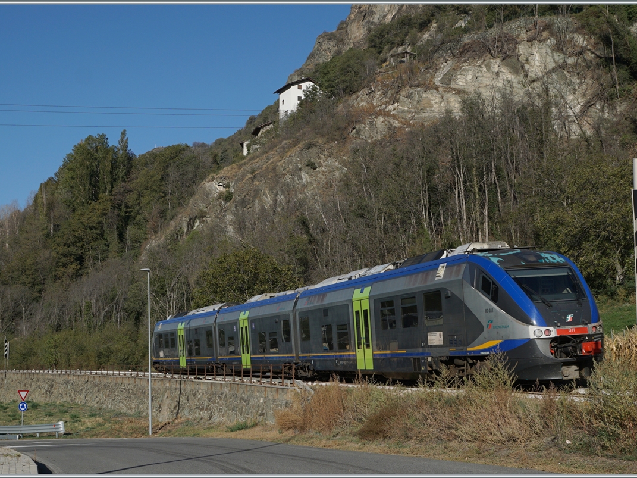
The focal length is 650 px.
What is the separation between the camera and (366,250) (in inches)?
2228

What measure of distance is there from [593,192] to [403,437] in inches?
1064

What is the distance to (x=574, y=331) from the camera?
14.0 m

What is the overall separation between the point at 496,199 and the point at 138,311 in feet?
150

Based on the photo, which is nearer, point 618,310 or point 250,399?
point 250,399

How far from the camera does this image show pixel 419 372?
17301 millimetres

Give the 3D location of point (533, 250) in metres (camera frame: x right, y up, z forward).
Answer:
(5.26, -0.28, 16.03)

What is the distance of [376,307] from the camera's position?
1911 centimetres

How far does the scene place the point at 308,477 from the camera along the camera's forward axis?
951cm

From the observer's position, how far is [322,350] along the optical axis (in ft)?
74.1

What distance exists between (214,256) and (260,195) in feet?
42.3

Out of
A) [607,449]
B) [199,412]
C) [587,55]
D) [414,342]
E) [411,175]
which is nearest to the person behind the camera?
[607,449]

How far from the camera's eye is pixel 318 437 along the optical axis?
639 inches

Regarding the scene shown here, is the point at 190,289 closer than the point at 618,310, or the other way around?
the point at 618,310

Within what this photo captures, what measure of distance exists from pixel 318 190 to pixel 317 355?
52.1 m

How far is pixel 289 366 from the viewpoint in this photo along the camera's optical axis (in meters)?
25.5

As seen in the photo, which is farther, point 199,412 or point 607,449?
point 199,412

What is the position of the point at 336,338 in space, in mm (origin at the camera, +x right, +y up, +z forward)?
(591, -3304, 21623)

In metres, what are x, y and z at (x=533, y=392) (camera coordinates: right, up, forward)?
(4.43, -3.16, 13.46)

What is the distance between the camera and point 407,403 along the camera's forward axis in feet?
47.2

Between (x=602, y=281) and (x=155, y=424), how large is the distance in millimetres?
25902

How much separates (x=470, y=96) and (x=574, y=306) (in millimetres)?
62698

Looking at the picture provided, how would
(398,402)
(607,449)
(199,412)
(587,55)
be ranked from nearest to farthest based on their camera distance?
(607,449), (398,402), (199,412), (587,55)
